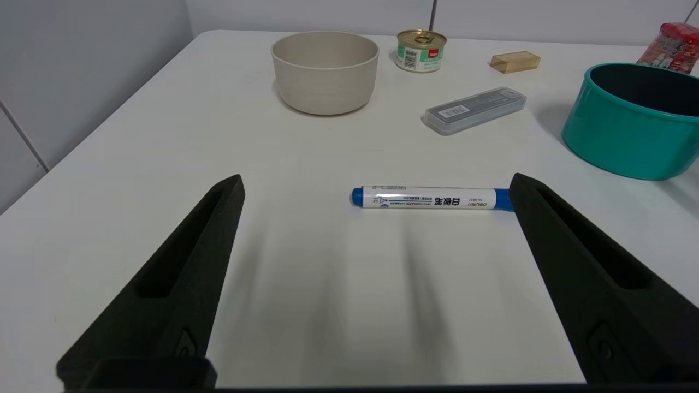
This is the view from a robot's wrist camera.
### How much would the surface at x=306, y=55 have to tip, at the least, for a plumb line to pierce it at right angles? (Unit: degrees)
About 79°

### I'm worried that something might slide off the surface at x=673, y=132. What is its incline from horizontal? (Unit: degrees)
About 84°

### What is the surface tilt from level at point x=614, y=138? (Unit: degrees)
About 84°

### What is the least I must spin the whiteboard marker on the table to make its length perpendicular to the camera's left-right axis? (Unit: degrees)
About 88°

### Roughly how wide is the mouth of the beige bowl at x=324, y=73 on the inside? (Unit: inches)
About 4.1 inches

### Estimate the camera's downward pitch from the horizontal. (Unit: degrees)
About 41°

